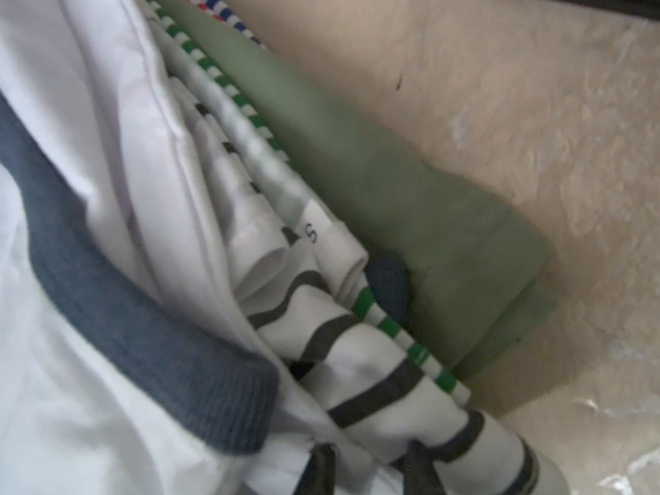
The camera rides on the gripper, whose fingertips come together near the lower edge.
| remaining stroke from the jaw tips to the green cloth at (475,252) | 3 cm. |
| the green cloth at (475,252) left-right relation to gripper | Right. |
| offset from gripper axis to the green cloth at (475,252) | 3 cm right, 4 cm up. |
